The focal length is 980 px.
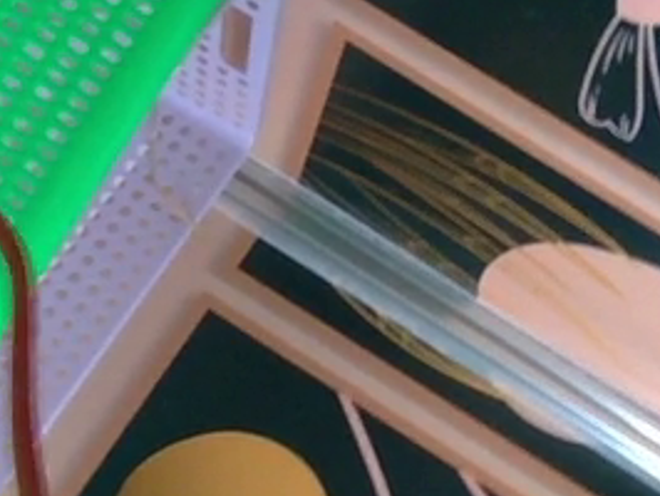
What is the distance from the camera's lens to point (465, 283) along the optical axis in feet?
2.620

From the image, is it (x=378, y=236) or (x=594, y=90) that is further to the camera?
(x=378, y=236)

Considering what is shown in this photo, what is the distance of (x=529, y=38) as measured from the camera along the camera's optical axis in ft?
1.764

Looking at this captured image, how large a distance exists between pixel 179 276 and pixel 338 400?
166mm

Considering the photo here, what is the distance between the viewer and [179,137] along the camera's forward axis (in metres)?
0.699

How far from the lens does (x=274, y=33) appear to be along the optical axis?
22.55 inches

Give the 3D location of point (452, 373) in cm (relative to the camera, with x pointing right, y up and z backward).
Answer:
(10.0, -10.5, -82.1)

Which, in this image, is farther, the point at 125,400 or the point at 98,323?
the point at 125,400

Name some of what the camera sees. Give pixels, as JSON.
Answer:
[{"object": "red cable", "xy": [23, 457]}]

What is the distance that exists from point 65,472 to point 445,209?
0.349 m

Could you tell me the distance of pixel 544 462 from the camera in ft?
2.645

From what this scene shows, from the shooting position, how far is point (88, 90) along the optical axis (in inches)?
14.30

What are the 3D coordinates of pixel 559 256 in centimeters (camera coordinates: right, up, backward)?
(15.7, -0.7, -69.3)

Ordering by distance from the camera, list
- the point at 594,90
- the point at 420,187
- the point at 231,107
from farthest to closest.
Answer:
the point at 420,187, the point at 231,107, the point at 594,90

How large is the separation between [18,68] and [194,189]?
331mm

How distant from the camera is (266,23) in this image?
1.852ft

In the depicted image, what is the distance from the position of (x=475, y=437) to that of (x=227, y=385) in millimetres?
206

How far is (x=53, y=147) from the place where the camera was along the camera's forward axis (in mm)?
360
